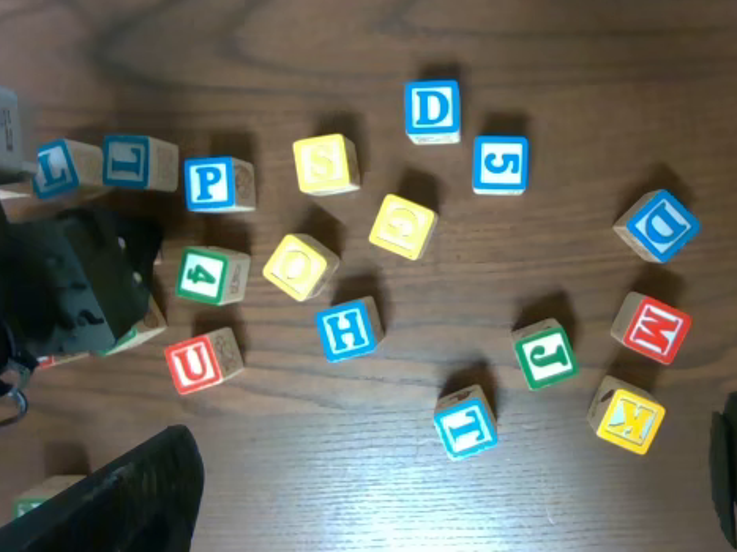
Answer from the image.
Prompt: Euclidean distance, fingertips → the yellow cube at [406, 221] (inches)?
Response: Approx. 8.2 inches.

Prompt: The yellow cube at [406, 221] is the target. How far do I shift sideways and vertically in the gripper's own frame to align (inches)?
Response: 0.9 inches left, 1.1 inches down.

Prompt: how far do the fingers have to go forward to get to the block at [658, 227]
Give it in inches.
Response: Approx. 7.7 inches.

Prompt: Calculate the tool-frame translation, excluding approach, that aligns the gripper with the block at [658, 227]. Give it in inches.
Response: 4.7 inches right, 1.1 inches down.

